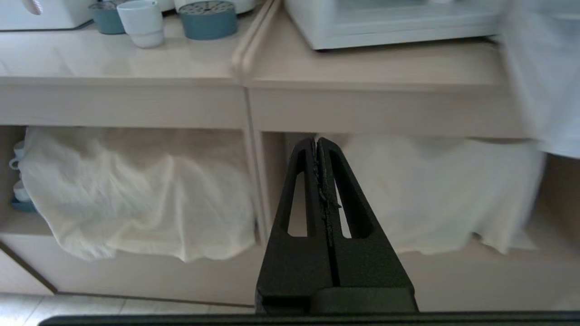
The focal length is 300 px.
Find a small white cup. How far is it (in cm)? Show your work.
Location: (142, 23)
Opposite edges: (124, 30), (162, 16)
Span in pixels = sqrt((162 - 124)**2 + (30 - 16)**2) = 40 px
Real span ~ 7.4 cm
Depth = focal length * real span / span in pixels = 300 * 7.4 / 40 = 55.5 cm
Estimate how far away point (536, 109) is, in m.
0.297
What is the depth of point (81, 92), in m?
0.500
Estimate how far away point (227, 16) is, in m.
0.592
